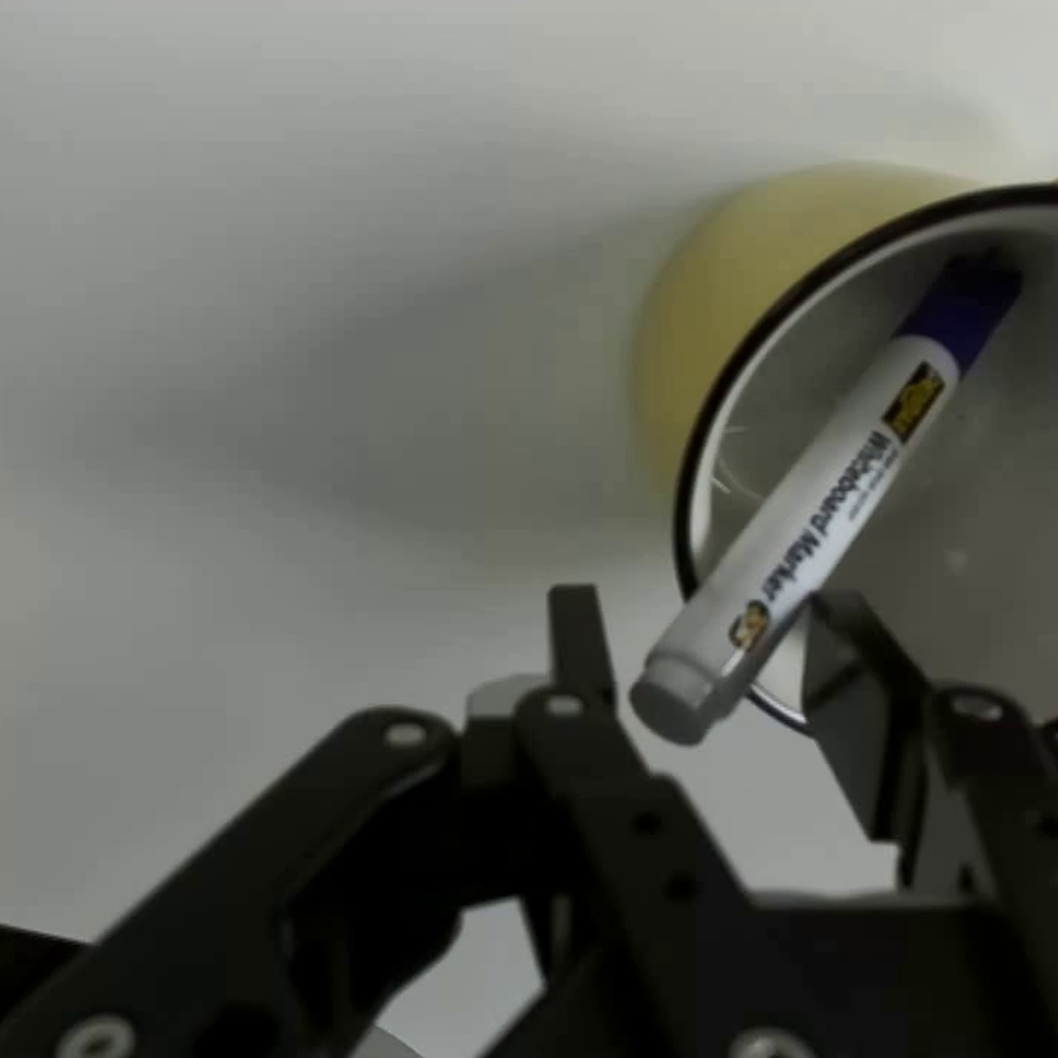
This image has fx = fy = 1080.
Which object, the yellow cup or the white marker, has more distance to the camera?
yellow cup

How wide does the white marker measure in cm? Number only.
1.4

